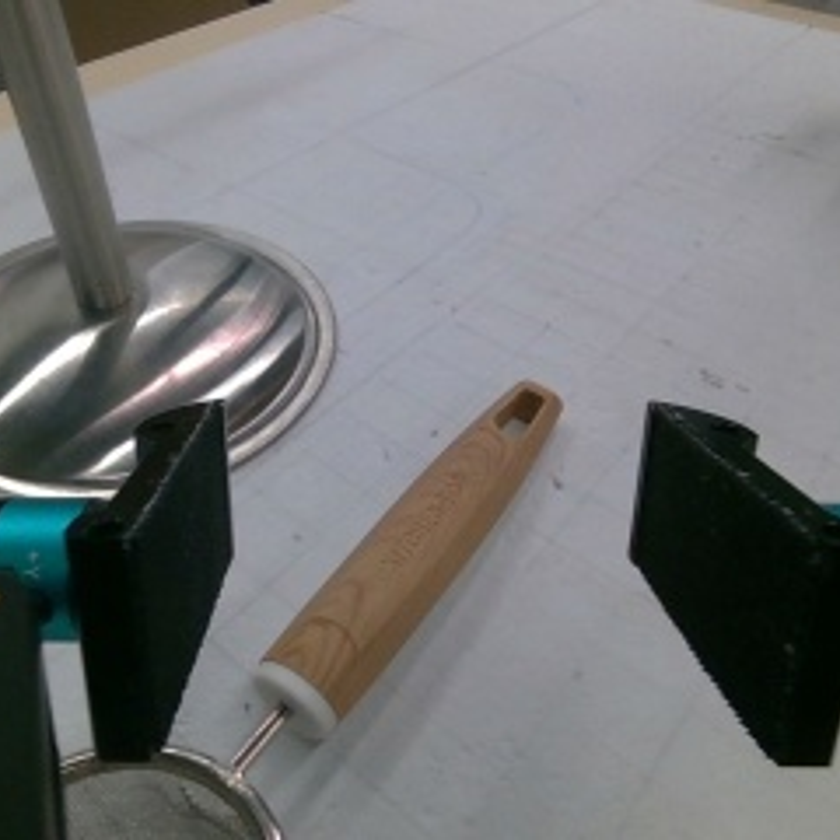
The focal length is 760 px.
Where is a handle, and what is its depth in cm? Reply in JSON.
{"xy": [341, 638], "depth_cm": 15.9}
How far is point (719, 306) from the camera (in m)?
0.279
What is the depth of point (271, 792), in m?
0.157
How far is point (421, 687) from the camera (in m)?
0.173
